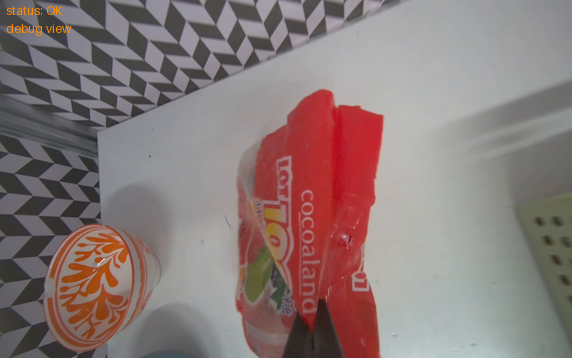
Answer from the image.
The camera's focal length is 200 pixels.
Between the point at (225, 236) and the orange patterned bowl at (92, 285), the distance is 6.2 inches.
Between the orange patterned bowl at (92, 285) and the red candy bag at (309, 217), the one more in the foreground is the red candy bag.
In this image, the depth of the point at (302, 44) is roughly 10.7 inches.
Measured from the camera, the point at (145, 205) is 11.4 inches away.
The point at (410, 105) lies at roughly 9.0 inches from the camera.
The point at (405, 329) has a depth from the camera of 7.6 inches.
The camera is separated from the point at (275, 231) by 3.9 inches.
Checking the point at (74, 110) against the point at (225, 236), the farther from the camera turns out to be the point at (74, 110).
